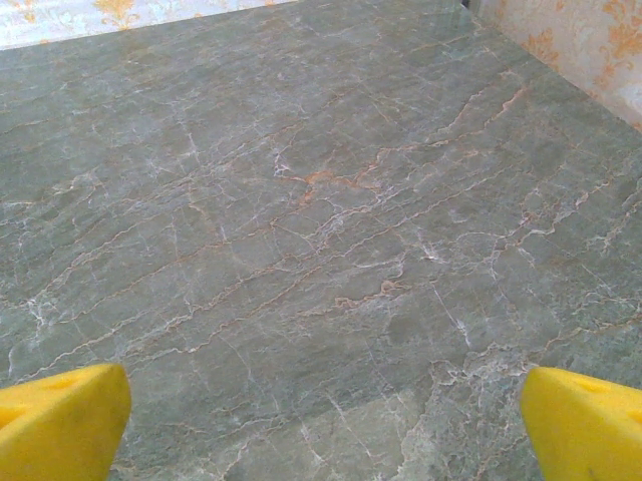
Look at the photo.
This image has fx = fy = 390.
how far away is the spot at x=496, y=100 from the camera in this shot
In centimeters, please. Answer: 27.3 cm
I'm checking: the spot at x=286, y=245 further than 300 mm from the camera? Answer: Nope
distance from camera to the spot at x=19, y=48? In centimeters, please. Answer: 35.3 cm
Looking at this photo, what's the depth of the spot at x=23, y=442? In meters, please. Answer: 0.063 m
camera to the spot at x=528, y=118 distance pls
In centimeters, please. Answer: 26.0 cm
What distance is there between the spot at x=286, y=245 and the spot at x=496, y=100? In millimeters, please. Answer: 187 mm
